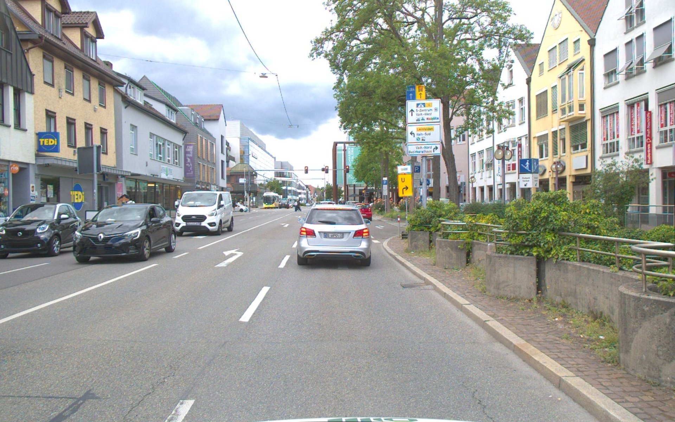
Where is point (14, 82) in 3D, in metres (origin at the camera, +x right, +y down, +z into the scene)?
(-14.20, -5.14, 24.53)

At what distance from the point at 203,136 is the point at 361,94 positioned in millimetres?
38586

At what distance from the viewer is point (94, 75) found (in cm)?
3321

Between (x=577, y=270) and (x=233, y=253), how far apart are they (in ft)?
36.5

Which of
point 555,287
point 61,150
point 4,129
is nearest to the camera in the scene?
point 555,287

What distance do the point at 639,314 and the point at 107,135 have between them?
1398 inches

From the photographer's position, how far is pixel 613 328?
19.1ft

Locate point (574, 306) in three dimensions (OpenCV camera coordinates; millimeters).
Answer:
(3006, 1226, 7356)

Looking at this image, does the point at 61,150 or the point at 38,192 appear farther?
the point at 61,150

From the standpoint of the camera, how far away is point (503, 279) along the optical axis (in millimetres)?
8776

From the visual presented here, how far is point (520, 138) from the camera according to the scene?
52053 millimetres

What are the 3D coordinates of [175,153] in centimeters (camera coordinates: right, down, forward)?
(-1546, -472, 5231)

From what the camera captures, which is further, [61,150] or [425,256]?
[61,150]

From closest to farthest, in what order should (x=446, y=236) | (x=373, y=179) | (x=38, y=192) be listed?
(x=446, y=236) < (x=38, y=192) < (x=373, y=179)

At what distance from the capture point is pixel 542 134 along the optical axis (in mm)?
47169

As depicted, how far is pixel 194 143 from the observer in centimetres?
5885

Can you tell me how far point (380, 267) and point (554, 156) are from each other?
3523 centimetres

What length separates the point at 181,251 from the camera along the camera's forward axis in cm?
1733

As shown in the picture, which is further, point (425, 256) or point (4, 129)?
point (4, 129)

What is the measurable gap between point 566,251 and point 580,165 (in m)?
35.1

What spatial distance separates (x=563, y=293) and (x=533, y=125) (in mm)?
44010

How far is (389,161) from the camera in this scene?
7447 centimetres

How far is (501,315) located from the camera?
743 centimetres
